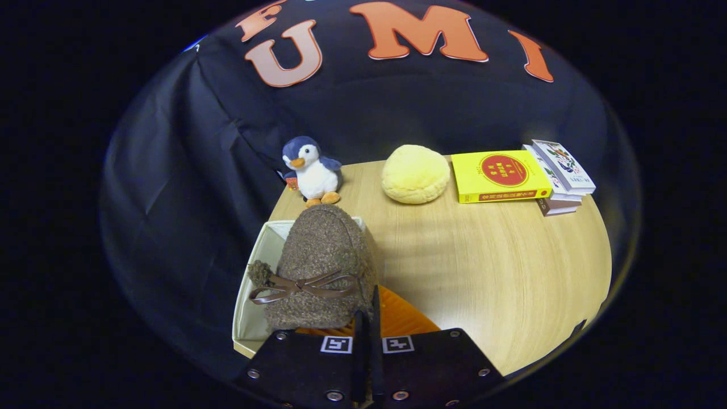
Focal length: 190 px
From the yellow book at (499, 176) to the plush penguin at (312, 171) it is 0.490 metres.
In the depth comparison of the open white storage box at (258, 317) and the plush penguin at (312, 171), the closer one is the open white storage box.
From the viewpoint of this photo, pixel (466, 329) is 0.244 metres away.
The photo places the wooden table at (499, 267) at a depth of 0.298 metres.
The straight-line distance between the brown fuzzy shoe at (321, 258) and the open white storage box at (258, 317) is 0.238 metres.
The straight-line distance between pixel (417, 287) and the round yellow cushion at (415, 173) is 0.270 metres.
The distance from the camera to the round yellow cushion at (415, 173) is 0.384 metres.
